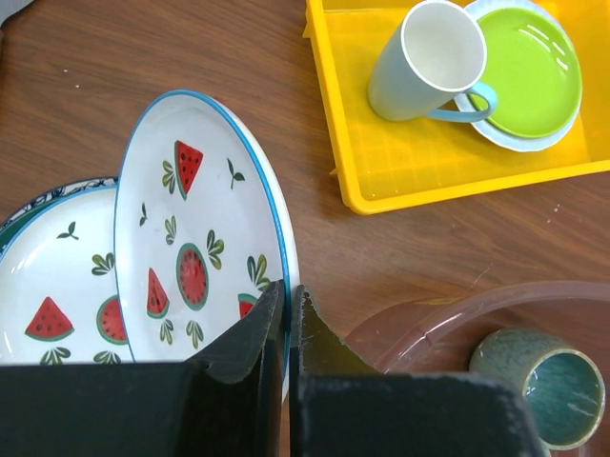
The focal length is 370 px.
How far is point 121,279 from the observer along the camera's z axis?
24.8 cm

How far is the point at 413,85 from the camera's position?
0.319 m

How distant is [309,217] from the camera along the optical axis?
15.09 inches

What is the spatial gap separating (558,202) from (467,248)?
145mm

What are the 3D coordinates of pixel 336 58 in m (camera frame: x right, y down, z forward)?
(0.028, -0.188, 0.400)

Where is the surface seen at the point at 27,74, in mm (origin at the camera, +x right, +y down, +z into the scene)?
(-257, -142, 332)

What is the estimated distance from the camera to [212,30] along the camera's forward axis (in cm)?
37.4

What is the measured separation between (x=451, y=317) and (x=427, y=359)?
18.6 centimetres

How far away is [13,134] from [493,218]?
0.496 meters

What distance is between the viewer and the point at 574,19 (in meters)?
0.462

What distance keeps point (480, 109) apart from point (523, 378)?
0.268m

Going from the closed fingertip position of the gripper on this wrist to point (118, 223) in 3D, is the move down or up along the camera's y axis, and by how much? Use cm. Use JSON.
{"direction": "up", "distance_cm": 3.0}

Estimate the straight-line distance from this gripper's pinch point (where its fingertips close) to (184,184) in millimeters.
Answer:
87

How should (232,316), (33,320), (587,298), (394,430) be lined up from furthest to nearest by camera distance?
(33,320)
(587,298)
(232,316)
(394,430)

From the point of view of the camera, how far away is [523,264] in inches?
17.36

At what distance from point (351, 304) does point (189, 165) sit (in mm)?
251

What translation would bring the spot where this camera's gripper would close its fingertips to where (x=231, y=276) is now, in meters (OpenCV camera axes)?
(-0.029, -0.003, 0.026)

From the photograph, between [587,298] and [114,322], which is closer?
[587,298]

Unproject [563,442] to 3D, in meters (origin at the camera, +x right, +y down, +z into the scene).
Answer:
(0.235, 0.196, 0.342)

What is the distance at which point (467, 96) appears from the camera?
396 millimetres

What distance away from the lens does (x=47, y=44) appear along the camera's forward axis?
13.30 inches

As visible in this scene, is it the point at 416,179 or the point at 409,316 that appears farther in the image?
the point at 416,179

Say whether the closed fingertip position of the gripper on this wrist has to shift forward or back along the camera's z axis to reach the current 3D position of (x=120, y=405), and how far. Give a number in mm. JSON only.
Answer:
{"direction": "back", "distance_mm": 117}

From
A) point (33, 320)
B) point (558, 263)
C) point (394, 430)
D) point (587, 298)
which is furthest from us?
point (558, 263)

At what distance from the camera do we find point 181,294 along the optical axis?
0.209m

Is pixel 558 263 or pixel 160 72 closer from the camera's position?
pixel 160 72

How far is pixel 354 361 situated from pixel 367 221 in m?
0.326
